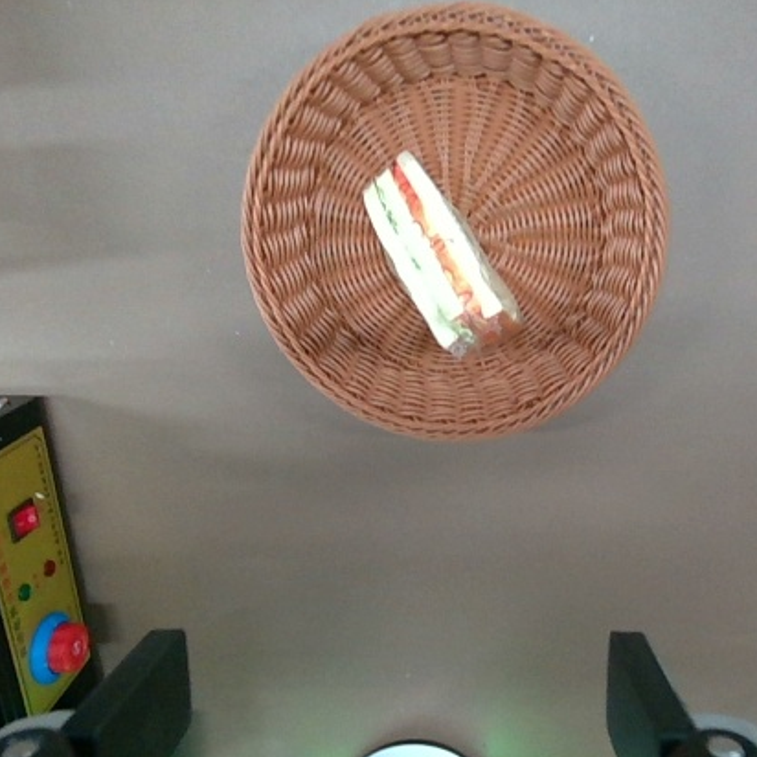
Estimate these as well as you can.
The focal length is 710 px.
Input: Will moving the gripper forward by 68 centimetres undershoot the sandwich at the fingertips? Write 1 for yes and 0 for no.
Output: 0
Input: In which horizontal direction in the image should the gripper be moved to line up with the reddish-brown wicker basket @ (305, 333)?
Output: left
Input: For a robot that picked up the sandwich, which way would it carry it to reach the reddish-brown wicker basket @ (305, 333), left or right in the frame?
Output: left
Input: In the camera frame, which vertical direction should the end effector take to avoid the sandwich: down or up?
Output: down
